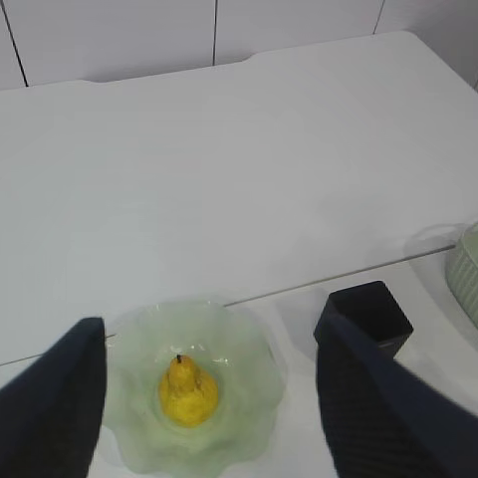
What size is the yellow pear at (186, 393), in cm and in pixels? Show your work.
Real size ~ 6.9 cm
Edges: (164, 374), (210, 414)
Size in pixels = sqrt((210 - 164)**2 + (414 - 374)**2) = 61 px
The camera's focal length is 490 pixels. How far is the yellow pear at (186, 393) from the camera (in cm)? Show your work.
Distance from the camera = focal length * real size / size in pixels = 490 * 6.9 / 61 = 55.4 cm
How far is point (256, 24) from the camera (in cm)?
106.2
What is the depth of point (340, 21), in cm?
112.1
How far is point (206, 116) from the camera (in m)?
0.976
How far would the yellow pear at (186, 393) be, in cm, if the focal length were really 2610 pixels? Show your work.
Distance from the camera = focal length * real size / size in pixels = 2610 * 6.9 / 61 = 295.2 cm
